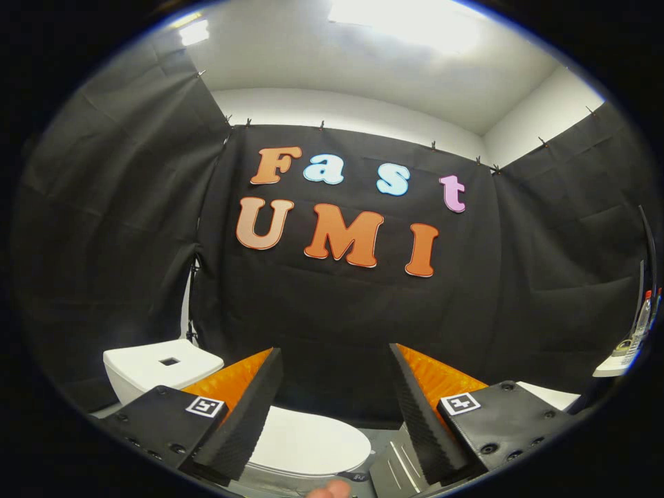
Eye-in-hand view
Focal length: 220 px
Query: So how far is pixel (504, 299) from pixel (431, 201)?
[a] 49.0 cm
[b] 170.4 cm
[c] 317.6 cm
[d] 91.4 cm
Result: d
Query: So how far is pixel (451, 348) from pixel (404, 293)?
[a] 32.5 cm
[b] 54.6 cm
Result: b
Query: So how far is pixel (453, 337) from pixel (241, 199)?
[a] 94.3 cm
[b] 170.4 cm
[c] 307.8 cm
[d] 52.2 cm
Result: b
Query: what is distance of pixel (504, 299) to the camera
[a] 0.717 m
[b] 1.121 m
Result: b
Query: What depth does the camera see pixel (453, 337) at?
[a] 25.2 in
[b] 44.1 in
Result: b
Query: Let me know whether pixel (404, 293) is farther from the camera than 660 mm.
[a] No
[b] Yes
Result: b
